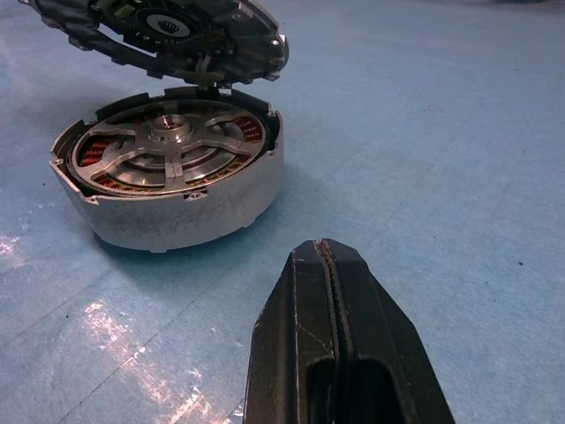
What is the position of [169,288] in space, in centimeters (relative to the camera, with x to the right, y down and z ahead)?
(-4.2, 3.0, 13.7)

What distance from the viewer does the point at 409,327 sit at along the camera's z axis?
0.220ft

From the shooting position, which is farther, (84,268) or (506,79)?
(506,79)

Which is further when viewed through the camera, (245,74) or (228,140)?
(245,74)

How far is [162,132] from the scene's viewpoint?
158 millimetres

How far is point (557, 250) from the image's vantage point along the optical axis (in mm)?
143

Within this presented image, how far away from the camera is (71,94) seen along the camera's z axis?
282 millimetres

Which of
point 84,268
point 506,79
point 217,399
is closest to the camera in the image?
point 217,399

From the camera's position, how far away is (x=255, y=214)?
0.148 meters

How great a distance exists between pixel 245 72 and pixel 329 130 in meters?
0.068

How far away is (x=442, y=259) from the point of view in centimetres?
14.2

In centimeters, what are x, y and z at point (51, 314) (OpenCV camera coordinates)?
(-8.5, 3.8, 13.1)

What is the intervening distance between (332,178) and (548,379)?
0.117 metres

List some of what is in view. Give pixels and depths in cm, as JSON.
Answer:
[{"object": "spoked rotor", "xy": [168, 146], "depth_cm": 15.4}]

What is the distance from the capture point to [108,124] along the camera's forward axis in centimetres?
16.7

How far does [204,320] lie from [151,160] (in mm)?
71

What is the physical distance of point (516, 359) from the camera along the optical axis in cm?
11.2

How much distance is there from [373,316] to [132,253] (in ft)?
0.385
